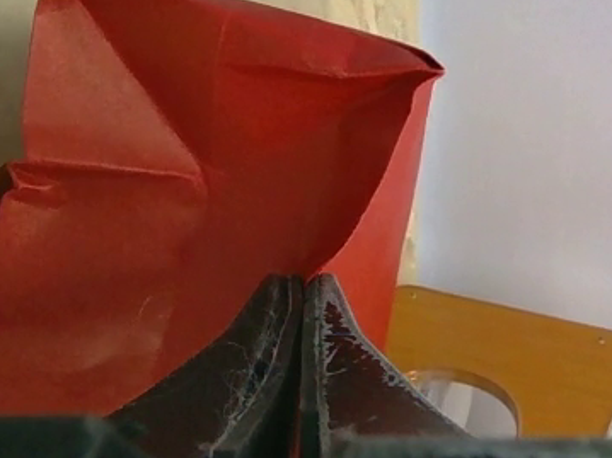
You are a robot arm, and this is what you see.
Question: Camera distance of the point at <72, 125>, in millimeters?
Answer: ~182 millimetres

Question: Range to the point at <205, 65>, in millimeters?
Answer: ~164 millimetres

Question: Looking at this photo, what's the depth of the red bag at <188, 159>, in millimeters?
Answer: ~177 millimetres

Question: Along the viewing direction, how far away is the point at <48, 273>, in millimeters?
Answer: ~183 millimetres

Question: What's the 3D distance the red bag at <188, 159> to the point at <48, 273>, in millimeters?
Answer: ~44 millimetres

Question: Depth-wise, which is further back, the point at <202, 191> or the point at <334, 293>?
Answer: the point at <202, 191>

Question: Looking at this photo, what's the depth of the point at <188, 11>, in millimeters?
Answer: ~163 millimetres

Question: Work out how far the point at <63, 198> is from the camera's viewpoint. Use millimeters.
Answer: ~183 millimetres

